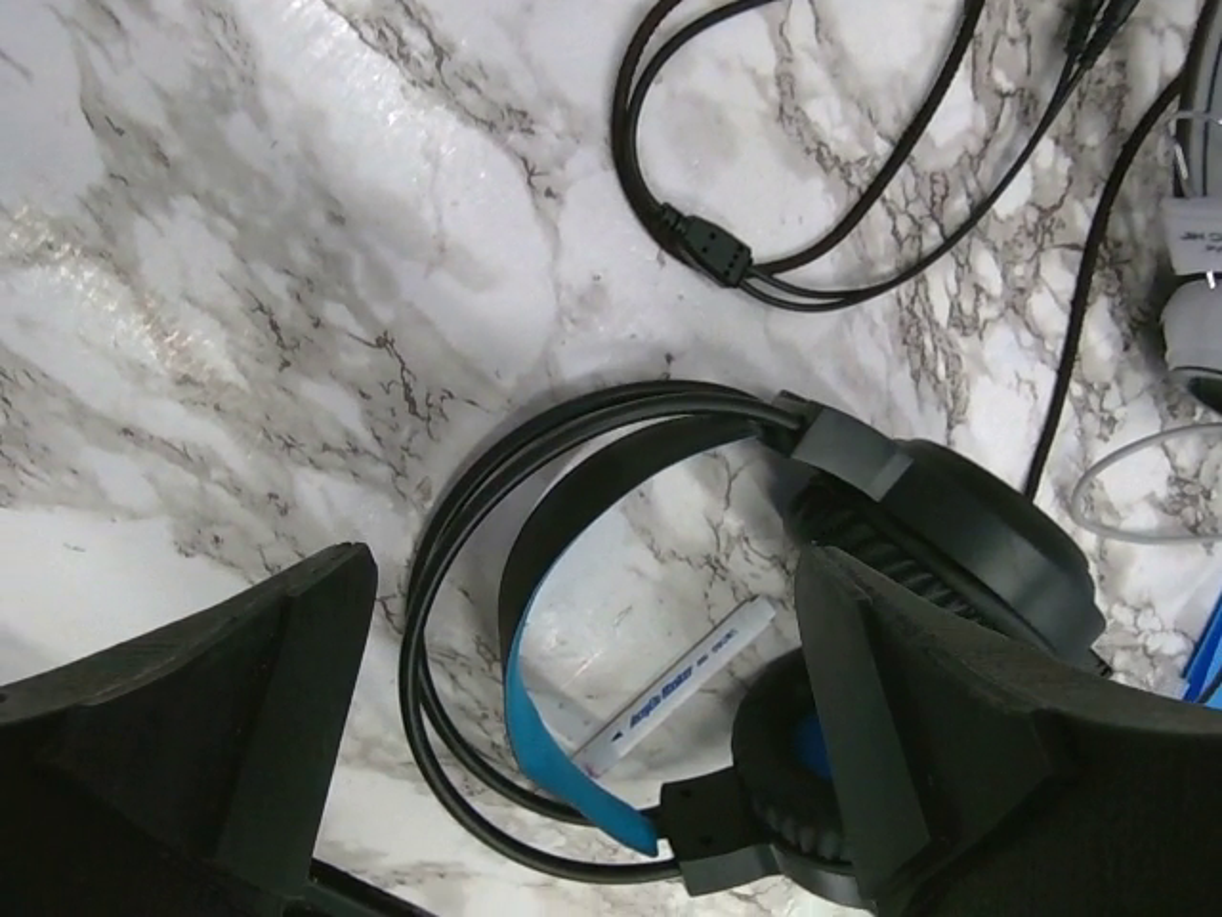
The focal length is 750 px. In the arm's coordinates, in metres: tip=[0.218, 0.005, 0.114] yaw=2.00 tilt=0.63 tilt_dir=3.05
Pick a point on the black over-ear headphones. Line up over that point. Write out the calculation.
Black over-ear headphones: at (909, 507)
Going straight down, the gripper lands at: (486, 425)
Gap right in the image ~ 0.116 m
Gap up in the image ~ -0.020 m
Image right, in the arm's axes = (cos(yaw), sin(yaw)) = (cos(2.00), sin(2.00)) = (-0.416, 0.909)
Image up, in the arm's axes = (-sin(yaw), cos(yaw)) = (-0.909, -0.416)
Move = gap right * image right + gap up * image up = 0.116 * (-0.416, 0.909) + (-0.020) * (-0.909, -0.416) = (-0.030, 0.114) m
Target = tip + move = (0.218, 0.005) + (-0.030, 0.114) = (0.188, 0.119) m
Length of the move = sqrt((-0.030)**2 + 0.114**2) = 0.118 m
Lined up before moving (within 0.02 m)? 0.118 >= 0.02, so no
